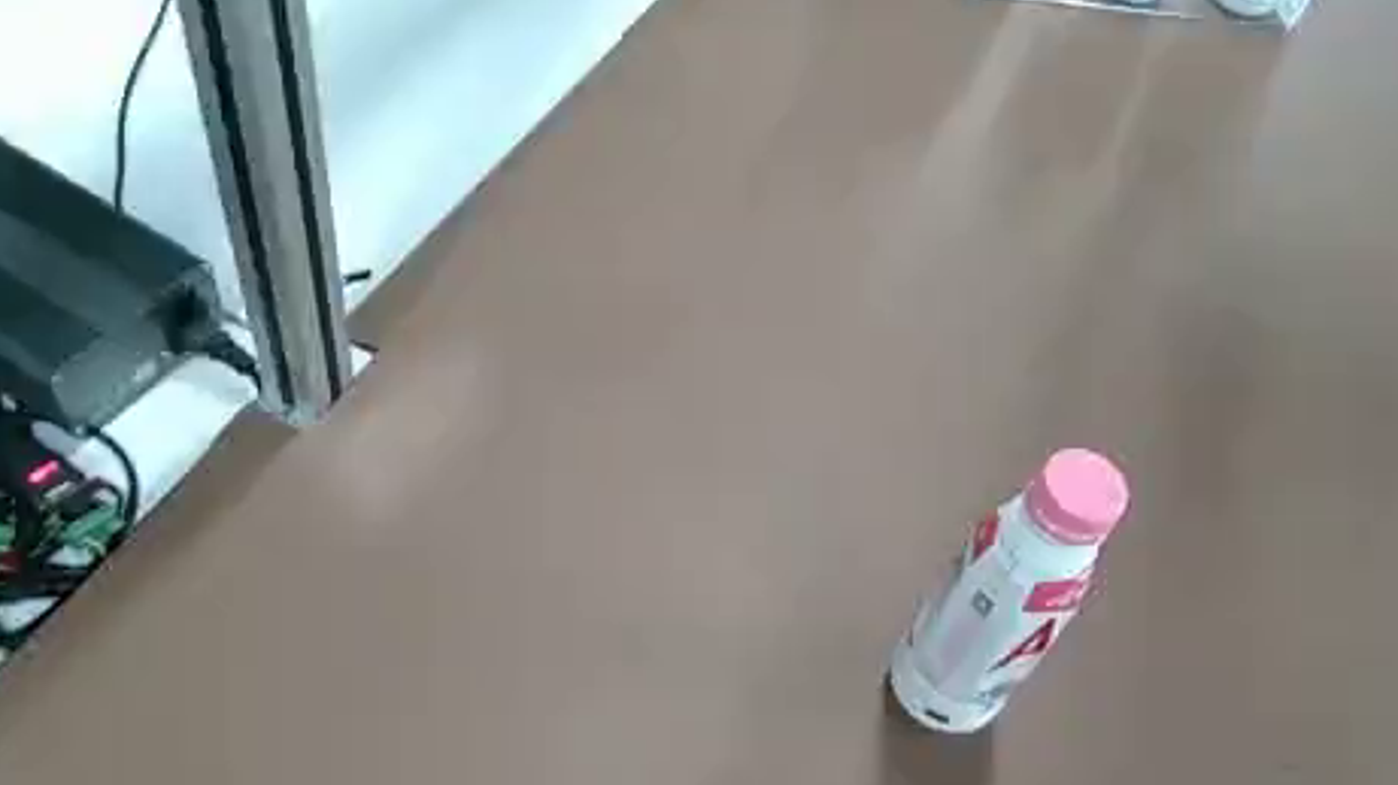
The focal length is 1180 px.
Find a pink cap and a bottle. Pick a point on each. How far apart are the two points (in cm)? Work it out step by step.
Pink cap: pixel (1078, 492), depth ≈ 50.7 cm
Bottle: pixel (984, 628), depth ≈ 56.9 cm
Gap in the image plane ≈ 6.9 cm
Depth gap = 56.9 - 50.7 = 6.2 cm
Straight-line distance = √(gap in the image plane² + depth gap²) = √(6.9² + 6.2²) = 9.3 cm
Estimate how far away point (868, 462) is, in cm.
75.8
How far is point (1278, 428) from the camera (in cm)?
83.5
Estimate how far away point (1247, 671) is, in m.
0.716
